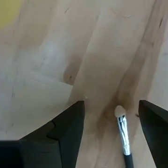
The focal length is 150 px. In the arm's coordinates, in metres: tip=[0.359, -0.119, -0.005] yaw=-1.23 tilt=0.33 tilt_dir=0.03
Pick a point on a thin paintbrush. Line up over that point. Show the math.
Thin paintbrush: at (123, 136)
Spot straight below the gripper: (113, 106)
Gap right in the image ≈ 0.007 m
Gap up in the image ≈ -0.022 m
Image right, in the arm's axes = (cos(yaw), sin(yaw)) = (cos(-1.23), sin(-1.23)) = (0.334, -0.942)
Image up, in the arm's axes = (-sin(yaw), cos(yaw)) = (0.942, 0.334)
Move = gap right × image right + gap up × image up = 0.007 × (0.334, -0.942) + (-0.022) × (0.942, 0.334) = (-0.018, -0.014) m
Target = tip + move = (0.359, -0.119) + (-0.018, -0.014) = (0.341, -0.133) m
Length of the move = √((-0.018)² + (-0.014)²) = 0.023 m
Lined up to begin with (within 0.02 m)? 0.023 ≥ 0.02, so no
